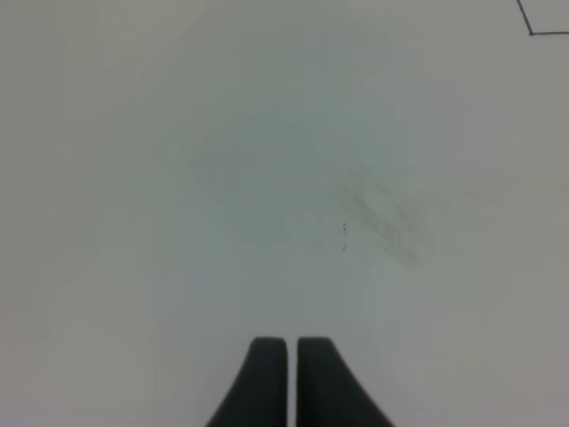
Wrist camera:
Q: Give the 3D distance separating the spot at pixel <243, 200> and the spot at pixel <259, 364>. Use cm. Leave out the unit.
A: 31.9
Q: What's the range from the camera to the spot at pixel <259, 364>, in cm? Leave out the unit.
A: 10.7
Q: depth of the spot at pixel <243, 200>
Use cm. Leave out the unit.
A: 42.3
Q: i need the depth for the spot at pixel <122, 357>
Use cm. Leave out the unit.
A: 36.3
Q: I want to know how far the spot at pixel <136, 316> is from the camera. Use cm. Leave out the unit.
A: 37.6
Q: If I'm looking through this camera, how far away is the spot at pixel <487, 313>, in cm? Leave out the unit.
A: 38.4
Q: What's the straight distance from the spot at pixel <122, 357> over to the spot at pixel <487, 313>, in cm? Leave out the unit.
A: 21.1
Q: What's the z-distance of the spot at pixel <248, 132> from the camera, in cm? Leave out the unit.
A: 45.4
